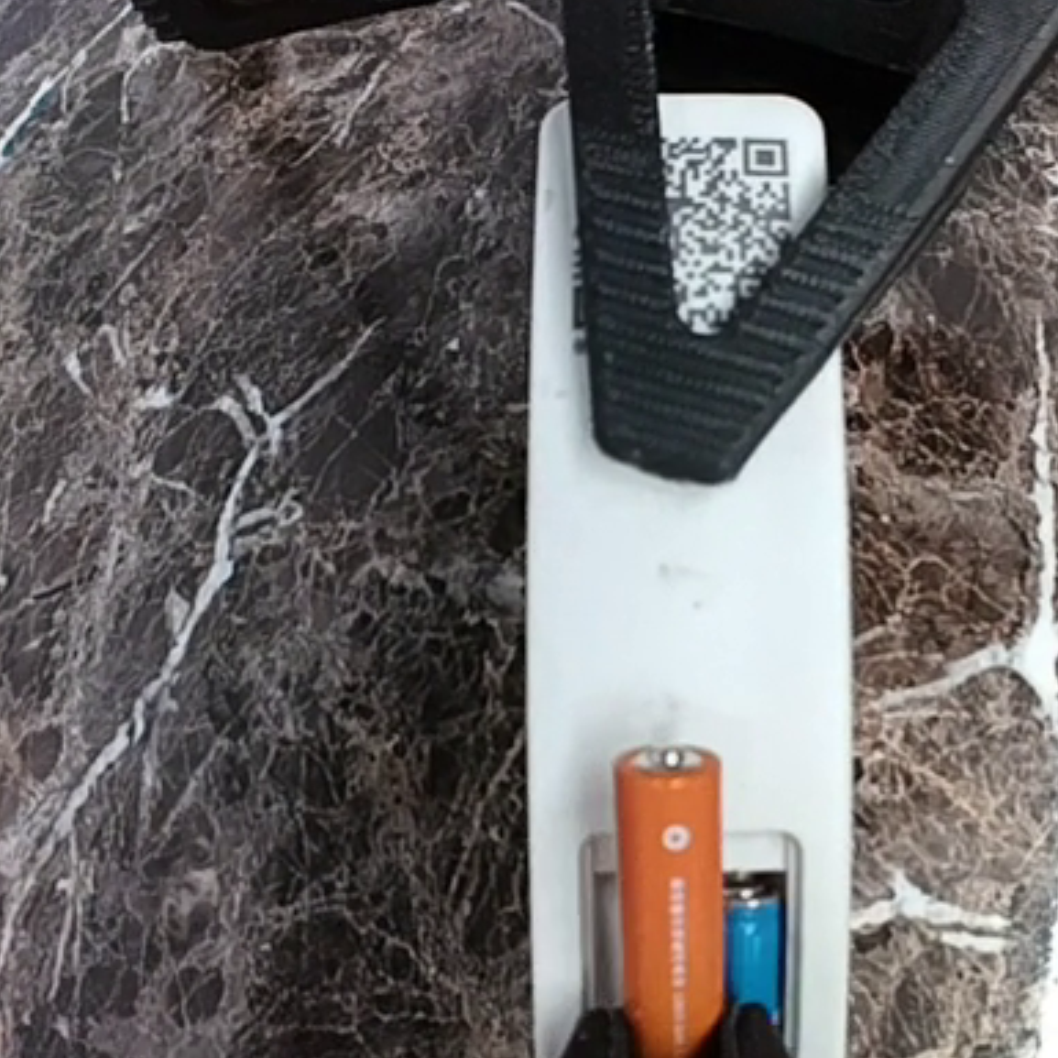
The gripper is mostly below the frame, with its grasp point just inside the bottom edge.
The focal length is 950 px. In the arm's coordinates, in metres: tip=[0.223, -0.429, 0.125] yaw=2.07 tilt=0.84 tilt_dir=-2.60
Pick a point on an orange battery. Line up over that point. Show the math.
Orange battery: at (669, 787)
Where the gripper would land: (678, 1044)
Error right in the picture: about 0.000 m
Error up in the picture: about 0.025 m
Picture right, in the arm's axes = (cos(yaw), sin(yaw)) = (cos(2.07), sin(2.07)) = (-0.479, 0.878)
Picture up, in the arm's axes = (-sin(yaw), cos(yaw)) = (-0.878, -0.479)
Move = error right * picture right + error up * picture up = 0.000 * (-0.479, 0.878) + 0.025 * (-0.878, -0.479) = (-0.022, -0.012) m
New position = tip + move = (0.223, -0.429) + (-0.022, -0.012) = (0.201, -0.441) m
Distance to move = sqrt((-0.022)^2 + (-0.012)^2) = 0.025 m
Already lined up (within 0.02 m)? 0.025 >= 0.02, so no
